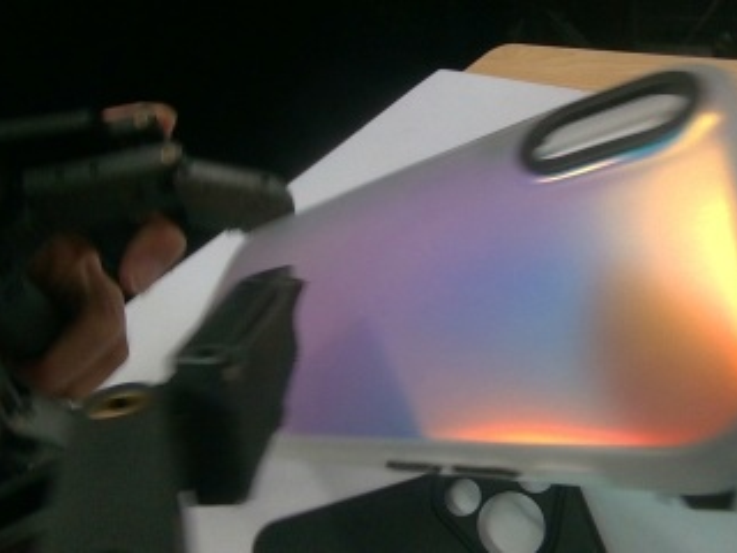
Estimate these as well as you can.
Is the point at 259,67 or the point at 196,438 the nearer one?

The point at 196,438 is closer.

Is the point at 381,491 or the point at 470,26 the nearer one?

The point at 381,491 is closer.

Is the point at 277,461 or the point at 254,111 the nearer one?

The point at 277,461 is closer.

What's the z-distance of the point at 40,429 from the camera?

Estimated at 12 cm.

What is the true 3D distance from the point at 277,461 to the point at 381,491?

About 8 cm.

